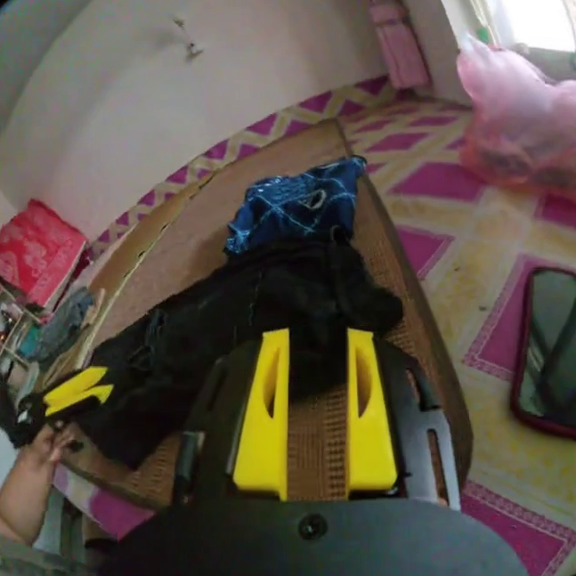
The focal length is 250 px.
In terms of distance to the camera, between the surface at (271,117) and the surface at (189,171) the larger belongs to the surface at (189,171).
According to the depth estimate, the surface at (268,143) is 71.5 inches from the camera.
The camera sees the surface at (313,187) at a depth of 21.7 inches.
